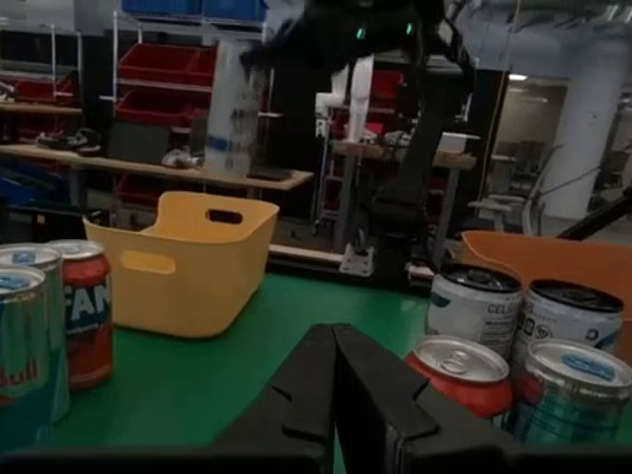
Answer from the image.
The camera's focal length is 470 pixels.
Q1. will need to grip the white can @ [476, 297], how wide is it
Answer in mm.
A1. Approximately 55 millimeters.

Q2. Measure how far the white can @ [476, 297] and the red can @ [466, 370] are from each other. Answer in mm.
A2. Approximately 55 millimeters.

